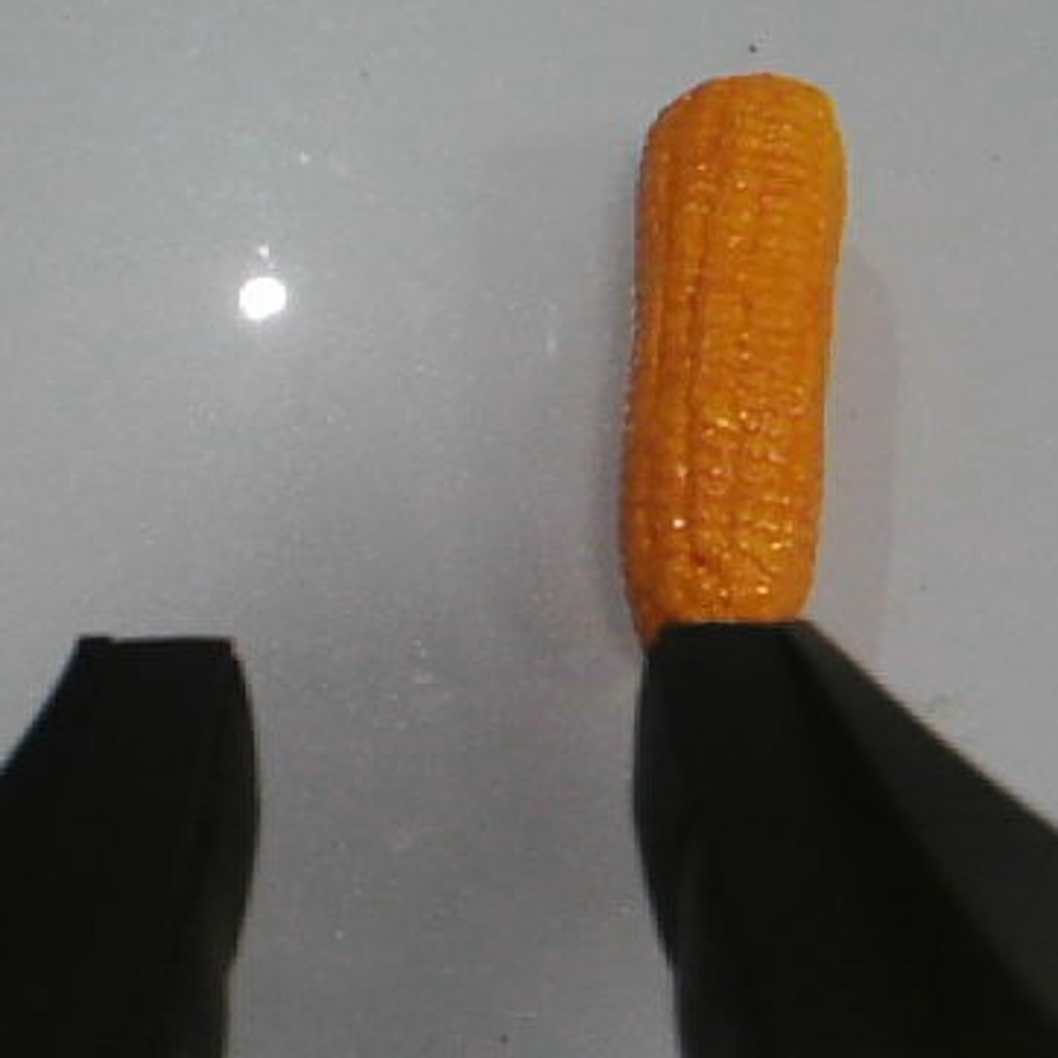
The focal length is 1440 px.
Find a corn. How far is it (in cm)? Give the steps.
Location: (743, 162)
Opposite edges: (635, 354), (825, 365)
Apparent size = √((825 - 635)² + (365 - 354)²) = 190 px
Real size ≈ 3.7 cm
Depth = focal length · real size / apparent size = 1440 · 3.7 / 190 = 28.0 cm
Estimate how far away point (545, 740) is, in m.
0.290
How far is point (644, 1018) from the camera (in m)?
0.265
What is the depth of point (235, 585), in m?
0.314
